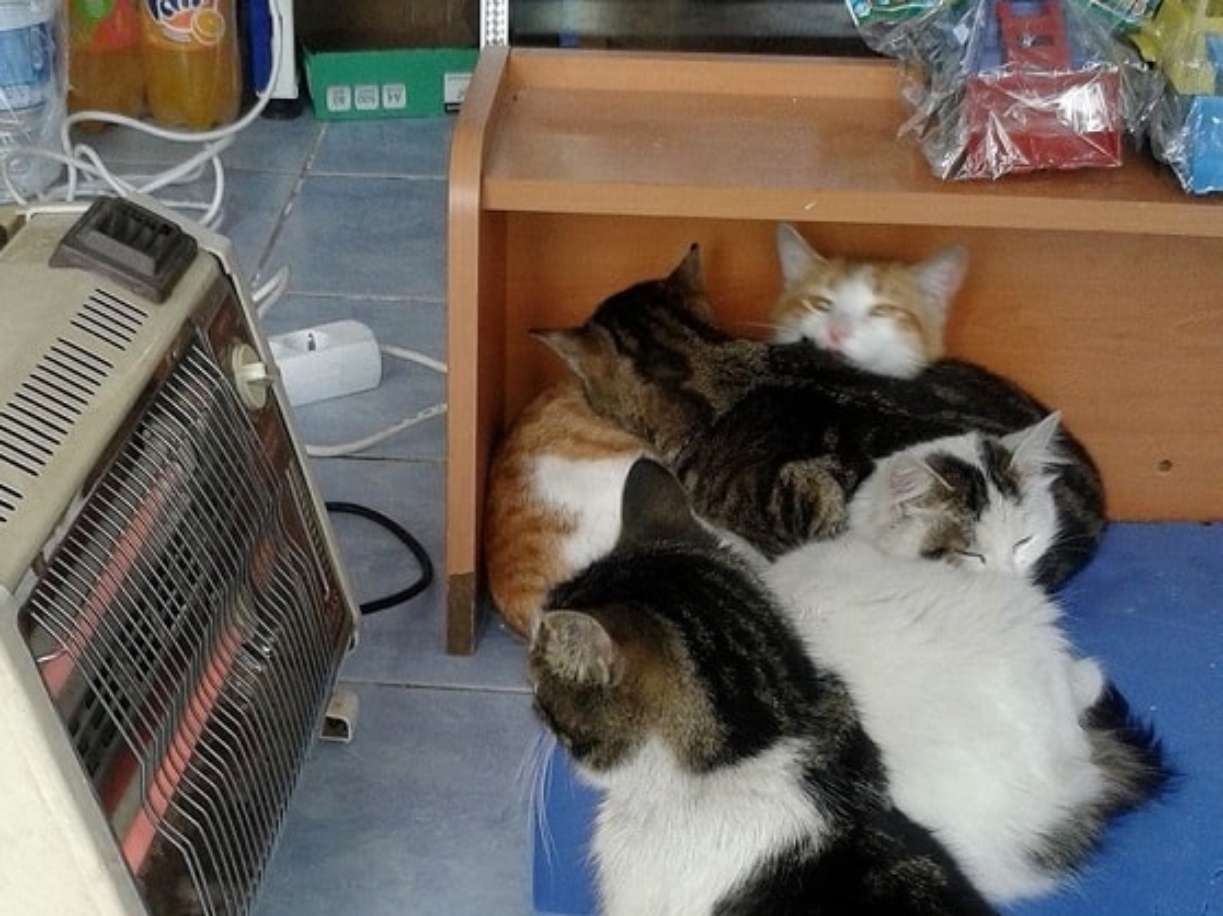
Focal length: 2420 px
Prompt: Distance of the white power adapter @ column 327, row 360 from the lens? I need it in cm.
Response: 207.5

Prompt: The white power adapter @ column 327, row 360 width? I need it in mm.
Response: 61

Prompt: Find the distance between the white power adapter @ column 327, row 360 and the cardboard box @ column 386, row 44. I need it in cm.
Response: 71.8

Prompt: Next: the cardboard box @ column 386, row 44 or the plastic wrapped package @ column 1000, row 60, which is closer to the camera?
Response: plastic wrapped package

